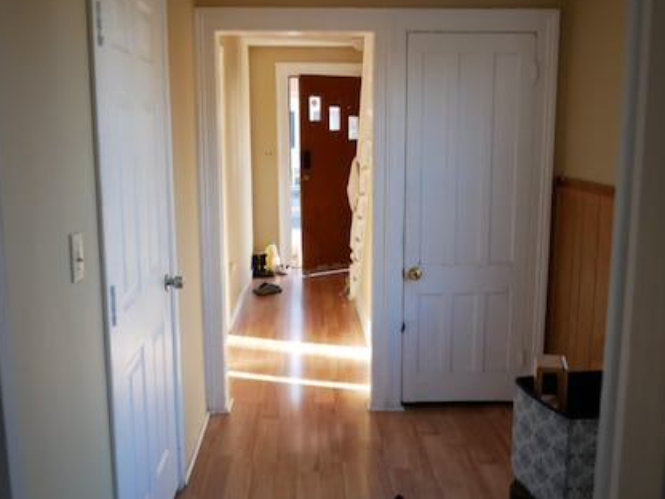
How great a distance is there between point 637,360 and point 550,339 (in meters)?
2.86

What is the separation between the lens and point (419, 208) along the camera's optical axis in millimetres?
3466

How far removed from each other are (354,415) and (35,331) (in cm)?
249

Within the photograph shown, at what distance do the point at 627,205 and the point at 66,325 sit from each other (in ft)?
3.77

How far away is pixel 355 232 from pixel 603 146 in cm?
289

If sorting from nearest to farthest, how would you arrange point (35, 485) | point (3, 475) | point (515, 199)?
point (3, 475) < point (35, 485) < point (515, 199)

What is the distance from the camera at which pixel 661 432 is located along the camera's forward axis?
0.76 m

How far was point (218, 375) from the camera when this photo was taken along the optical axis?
3.56m

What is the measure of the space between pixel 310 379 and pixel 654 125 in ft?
11.3

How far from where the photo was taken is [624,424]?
86 centimetres

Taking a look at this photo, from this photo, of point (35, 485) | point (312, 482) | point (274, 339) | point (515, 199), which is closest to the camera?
point (35, 485)

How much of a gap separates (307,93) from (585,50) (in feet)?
13.2

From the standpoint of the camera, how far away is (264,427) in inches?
135

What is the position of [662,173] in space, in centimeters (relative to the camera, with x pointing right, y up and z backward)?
(37, 9, -75)

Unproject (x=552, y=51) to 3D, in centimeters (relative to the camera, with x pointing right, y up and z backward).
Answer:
(109, 98, -335)

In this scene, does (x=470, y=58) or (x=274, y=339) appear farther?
(x=274, y=339)

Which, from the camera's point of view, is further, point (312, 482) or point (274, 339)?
point (274, 339)

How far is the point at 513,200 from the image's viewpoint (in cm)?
347

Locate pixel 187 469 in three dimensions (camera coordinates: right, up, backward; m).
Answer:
(-0.62, -0.95, -2.94)

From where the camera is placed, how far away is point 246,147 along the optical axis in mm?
6436

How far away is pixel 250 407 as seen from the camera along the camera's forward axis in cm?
367

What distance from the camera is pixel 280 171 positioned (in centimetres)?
702

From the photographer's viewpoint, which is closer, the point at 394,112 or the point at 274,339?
the point at 394,112
